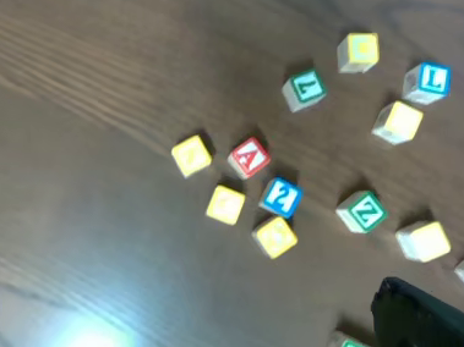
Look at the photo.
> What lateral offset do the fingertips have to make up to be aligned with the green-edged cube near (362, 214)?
The left-right offset of the green-edged cube near (362, 214) with respect to the end effector is 18 cm to the right.
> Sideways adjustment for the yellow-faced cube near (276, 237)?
The left-right offset of the yellow-faced cube near (276, 237) with respect to the end effector is 9 cm to the right.
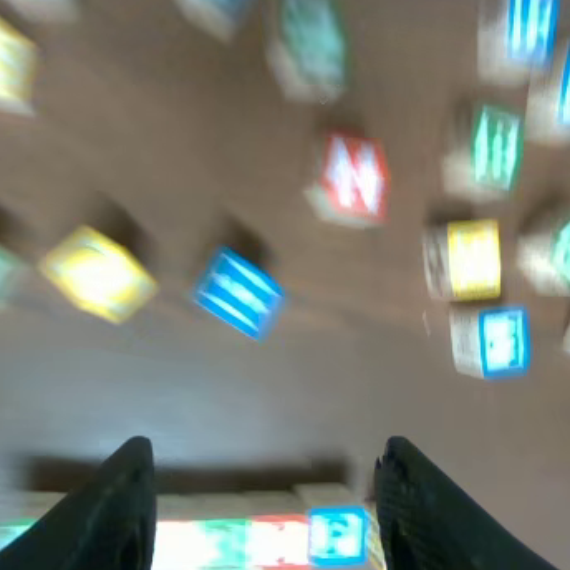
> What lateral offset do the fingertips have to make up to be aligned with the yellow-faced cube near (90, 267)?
The left-right offset of the yellow-faced cube near (90, 267) with respect to the end effector is 8 cm to the left.
